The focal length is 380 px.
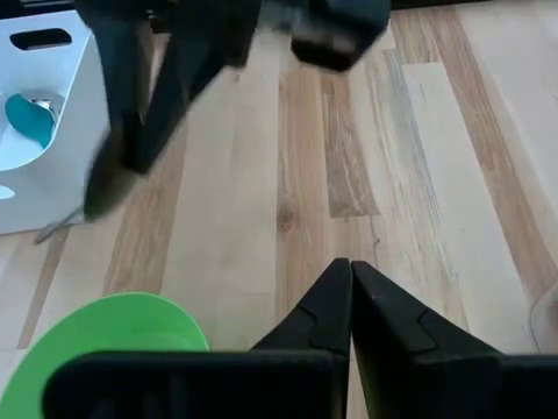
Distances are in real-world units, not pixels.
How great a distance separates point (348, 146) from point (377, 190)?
0.06 meters

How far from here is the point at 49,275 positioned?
0.32 m

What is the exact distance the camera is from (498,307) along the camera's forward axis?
0.805ft

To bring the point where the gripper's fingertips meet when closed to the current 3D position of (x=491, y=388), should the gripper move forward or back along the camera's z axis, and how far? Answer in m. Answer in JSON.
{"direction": "back", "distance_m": 0.073}

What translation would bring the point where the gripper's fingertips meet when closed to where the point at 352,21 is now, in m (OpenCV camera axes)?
(0.011, -0.100, 0.053)

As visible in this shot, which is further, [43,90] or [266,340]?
[43,90]

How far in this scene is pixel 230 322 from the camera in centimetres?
27.3

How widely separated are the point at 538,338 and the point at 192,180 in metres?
0.30

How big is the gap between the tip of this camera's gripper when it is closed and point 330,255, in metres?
0.18

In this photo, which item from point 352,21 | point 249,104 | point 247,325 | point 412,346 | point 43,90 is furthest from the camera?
point 43,90

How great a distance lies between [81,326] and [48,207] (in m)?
0.11

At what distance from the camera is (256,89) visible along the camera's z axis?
40.8cm

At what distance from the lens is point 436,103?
1.176 feet

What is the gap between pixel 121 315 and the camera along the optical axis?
266 mm

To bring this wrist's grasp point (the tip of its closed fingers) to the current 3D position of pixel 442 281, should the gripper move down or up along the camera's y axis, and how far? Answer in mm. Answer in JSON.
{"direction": "down", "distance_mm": 33}

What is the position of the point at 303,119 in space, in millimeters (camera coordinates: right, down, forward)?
(25, -89, 372)

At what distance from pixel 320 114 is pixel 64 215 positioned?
24.2cm

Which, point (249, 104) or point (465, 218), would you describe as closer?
point (465, 218)

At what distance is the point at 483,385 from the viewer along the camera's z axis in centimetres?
3.6

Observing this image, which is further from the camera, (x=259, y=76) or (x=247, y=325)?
(x=259, y=76)

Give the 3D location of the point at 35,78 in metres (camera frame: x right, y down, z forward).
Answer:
(-0.254, -0.137, 0.421)

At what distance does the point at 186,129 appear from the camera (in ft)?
1.28

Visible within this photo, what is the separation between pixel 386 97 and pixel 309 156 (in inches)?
4.19

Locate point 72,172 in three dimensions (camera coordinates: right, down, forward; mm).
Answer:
(-158, -28, 307)

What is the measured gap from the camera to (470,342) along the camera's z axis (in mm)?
58

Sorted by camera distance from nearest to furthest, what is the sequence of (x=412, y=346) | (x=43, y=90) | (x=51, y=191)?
(x=412, y=346)
(x=51, y=191)
(x=43, y=90)

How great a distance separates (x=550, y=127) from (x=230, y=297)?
1.041 feet
